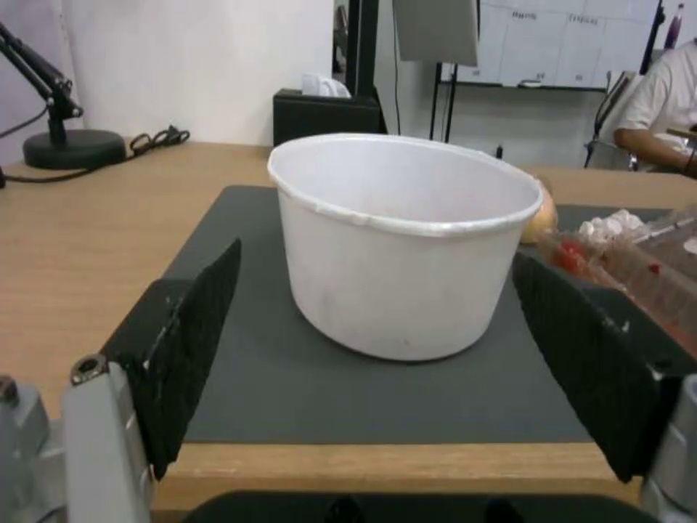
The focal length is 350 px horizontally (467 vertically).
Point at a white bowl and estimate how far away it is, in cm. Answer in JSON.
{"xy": [414, 233], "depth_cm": 21.8}
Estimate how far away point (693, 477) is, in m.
0.07
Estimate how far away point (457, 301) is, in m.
0.26
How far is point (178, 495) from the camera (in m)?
0.20
